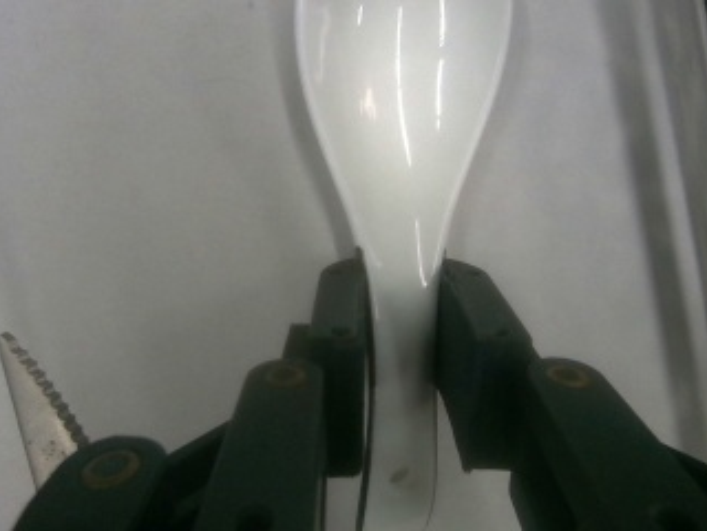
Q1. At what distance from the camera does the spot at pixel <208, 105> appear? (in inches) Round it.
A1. I'd estimate 4 in.

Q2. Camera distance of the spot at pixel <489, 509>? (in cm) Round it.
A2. Looks like 11 cm.

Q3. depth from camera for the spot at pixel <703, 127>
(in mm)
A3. 110 mm from the camera.

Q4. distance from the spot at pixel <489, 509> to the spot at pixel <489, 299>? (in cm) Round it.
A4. ~6 cm

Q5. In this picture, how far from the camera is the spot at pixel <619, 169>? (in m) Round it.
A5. About 0.11 m from the camera.

